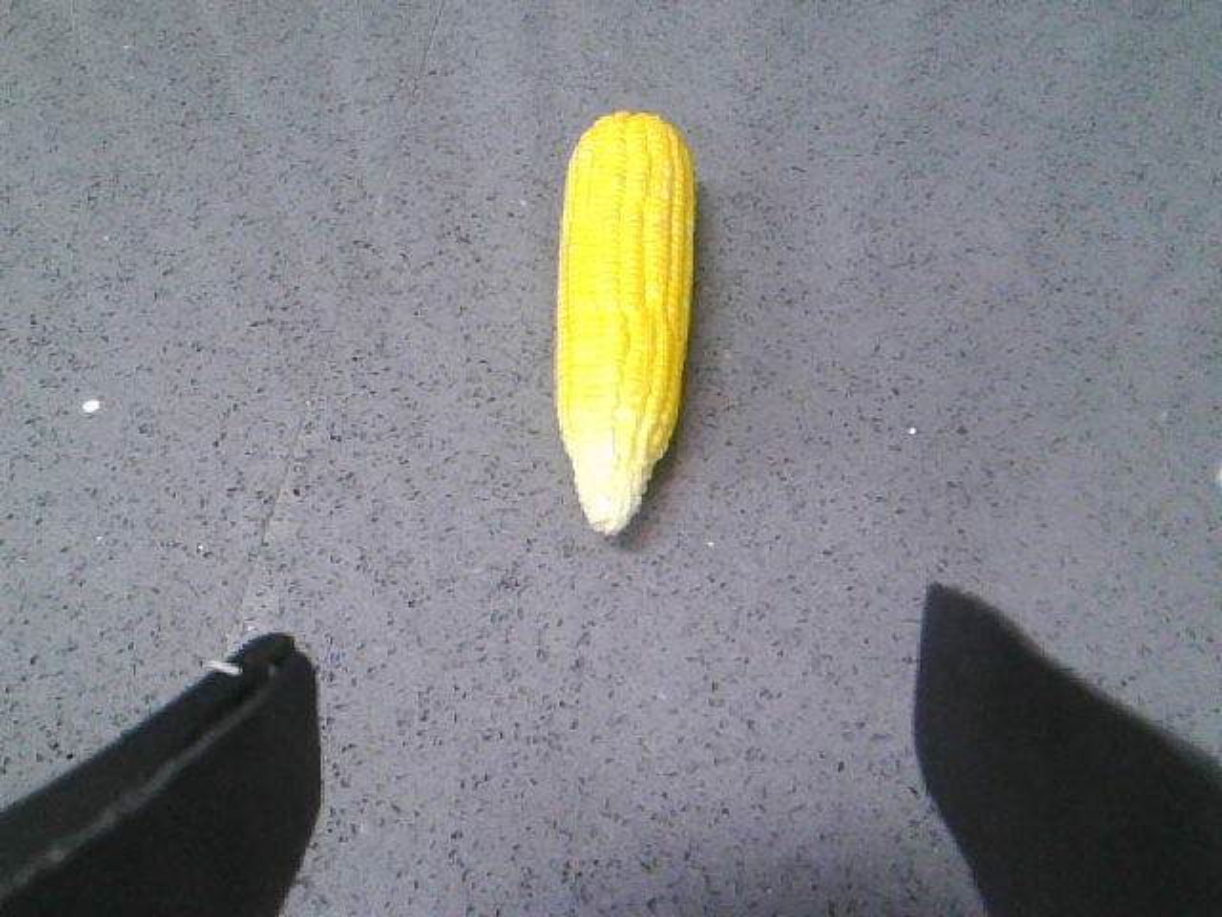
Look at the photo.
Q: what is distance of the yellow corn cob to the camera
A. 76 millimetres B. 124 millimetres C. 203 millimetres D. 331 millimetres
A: D.
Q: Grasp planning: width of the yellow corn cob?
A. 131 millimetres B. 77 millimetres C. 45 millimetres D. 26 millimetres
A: C.
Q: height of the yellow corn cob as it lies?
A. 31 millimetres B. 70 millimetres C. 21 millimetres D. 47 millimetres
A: D.
